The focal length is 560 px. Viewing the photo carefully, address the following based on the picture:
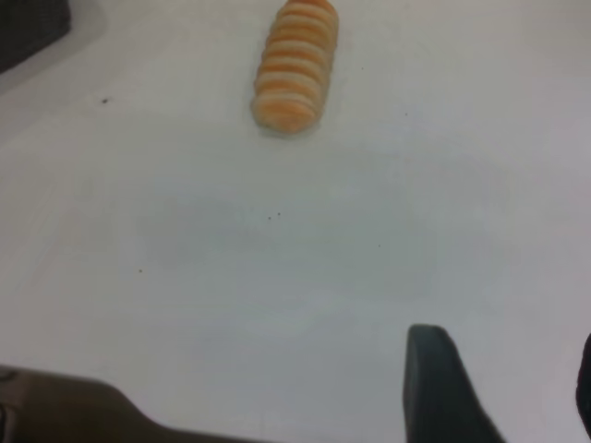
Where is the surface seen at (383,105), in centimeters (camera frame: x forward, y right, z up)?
(52.2, 8.6, 11.2)

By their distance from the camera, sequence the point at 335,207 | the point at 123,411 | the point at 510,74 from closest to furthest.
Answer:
the point at 123,411, the point at 335,207, the point at 510,74

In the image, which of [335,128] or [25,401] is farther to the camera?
[335,128]

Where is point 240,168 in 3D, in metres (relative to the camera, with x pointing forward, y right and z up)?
(0.488, -0.043, 0.050)

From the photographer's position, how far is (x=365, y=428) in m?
0.40

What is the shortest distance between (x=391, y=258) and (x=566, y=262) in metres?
0.14

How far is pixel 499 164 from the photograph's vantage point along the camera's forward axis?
1.629 ft

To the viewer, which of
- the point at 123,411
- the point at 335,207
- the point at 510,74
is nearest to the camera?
the point at 123,411

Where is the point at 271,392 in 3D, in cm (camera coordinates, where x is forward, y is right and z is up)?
(40.6, -1.4, -12.0)

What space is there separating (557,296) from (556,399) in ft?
0.26

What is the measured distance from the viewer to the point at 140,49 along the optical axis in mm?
543

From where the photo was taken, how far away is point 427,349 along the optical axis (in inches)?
4.37

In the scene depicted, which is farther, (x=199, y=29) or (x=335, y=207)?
(x=199, y=29)

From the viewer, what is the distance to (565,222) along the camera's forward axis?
473 mm

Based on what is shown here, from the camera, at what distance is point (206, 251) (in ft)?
1.49

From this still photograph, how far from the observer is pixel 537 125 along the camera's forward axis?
0.52m

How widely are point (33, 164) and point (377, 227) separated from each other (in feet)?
0.97

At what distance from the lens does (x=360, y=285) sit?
17.45 inches

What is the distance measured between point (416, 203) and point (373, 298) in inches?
3.73

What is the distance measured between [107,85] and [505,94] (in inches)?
14.60

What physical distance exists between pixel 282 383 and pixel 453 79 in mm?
327

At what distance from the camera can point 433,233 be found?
0.47 m
